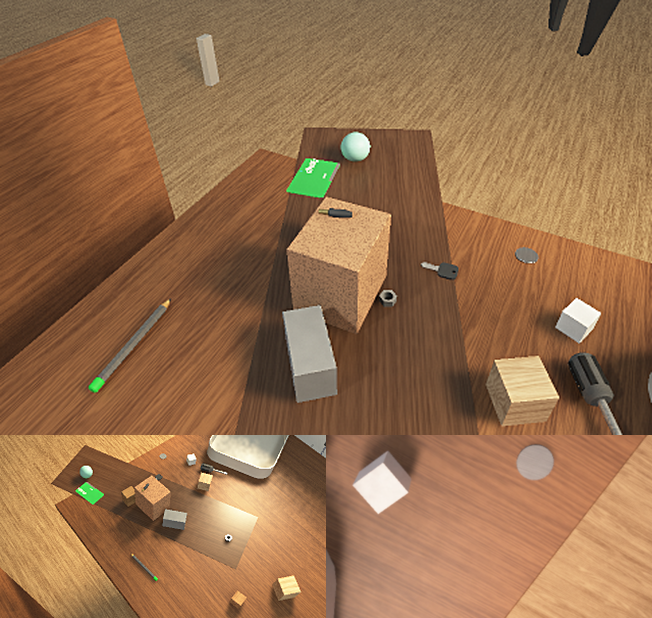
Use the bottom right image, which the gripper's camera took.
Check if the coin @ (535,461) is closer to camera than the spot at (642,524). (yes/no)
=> yes
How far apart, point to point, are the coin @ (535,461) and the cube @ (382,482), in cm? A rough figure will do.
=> 11 centimetres
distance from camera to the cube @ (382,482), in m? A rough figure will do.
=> 0.36 metres
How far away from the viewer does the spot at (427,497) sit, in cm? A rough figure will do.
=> 40 centimetres
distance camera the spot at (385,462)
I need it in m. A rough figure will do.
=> 0.36 metres
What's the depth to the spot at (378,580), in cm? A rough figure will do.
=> 43 centimetres
